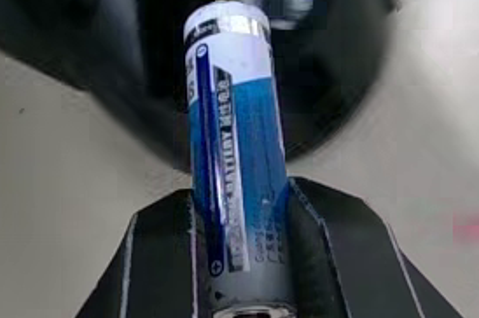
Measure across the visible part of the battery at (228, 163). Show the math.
True size ≈ 1.3 cm
Opposite edges: (191, 166), (283, 159)
Size in the image = √((283 - 191)² + (166 - 159)²) = 92 px
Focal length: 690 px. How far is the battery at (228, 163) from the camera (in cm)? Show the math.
Depth = focal length · true size / size in the image = 690 · 1.3 / 92 = 9.8 cm
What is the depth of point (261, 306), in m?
0.085
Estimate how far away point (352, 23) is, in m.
0.119
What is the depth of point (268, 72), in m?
0.105
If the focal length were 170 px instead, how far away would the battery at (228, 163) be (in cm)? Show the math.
Depth = focal length · true size / size in the image = 170 · 1.3 / 92 = 2.4 cm
